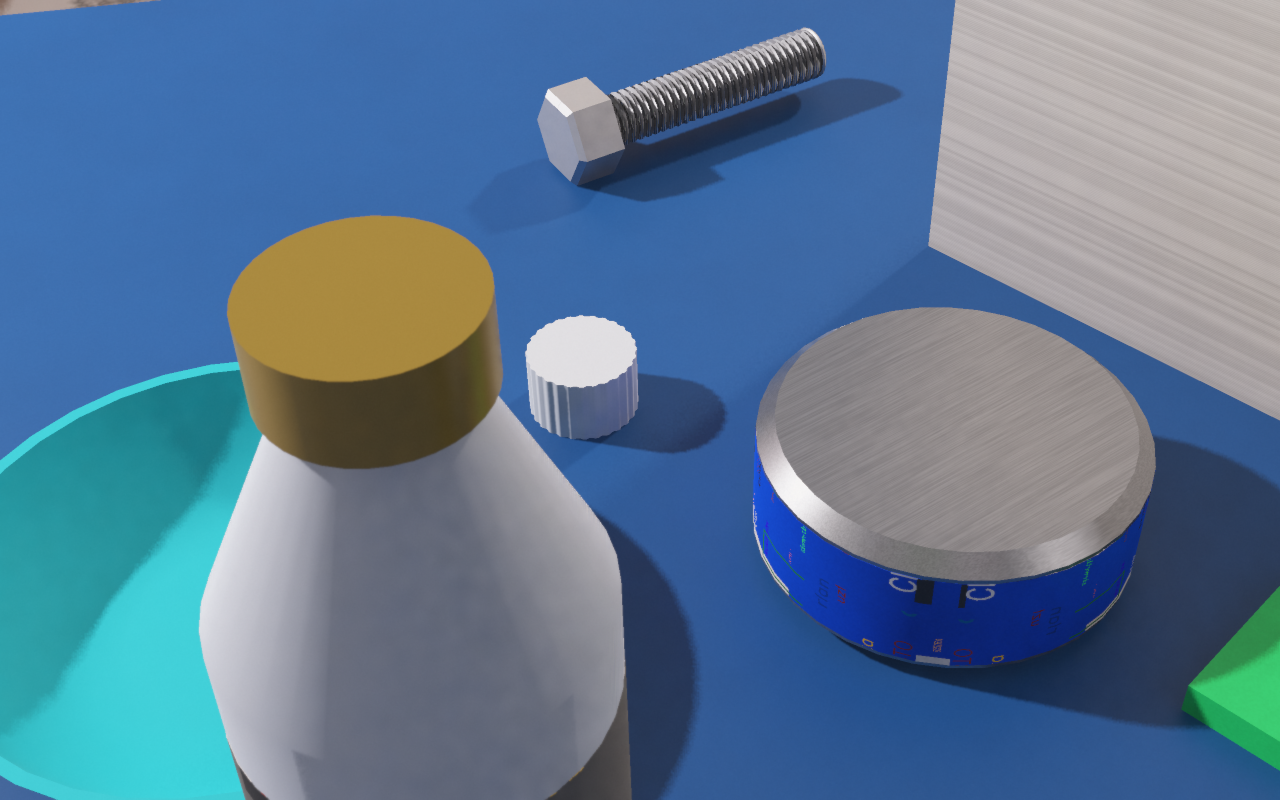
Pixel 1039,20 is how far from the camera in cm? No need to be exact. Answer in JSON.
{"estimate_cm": 41}

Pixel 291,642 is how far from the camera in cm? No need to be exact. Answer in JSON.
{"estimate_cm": 20}

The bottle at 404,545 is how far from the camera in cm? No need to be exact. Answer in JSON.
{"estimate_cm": 20}

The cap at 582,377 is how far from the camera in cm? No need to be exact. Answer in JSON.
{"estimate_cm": 41}

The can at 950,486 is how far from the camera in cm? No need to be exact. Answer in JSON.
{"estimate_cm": 35}

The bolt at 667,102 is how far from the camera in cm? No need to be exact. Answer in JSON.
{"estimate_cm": 50}

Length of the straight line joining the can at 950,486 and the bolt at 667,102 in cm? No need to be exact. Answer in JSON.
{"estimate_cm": 19}

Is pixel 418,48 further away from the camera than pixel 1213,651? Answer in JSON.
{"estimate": true}

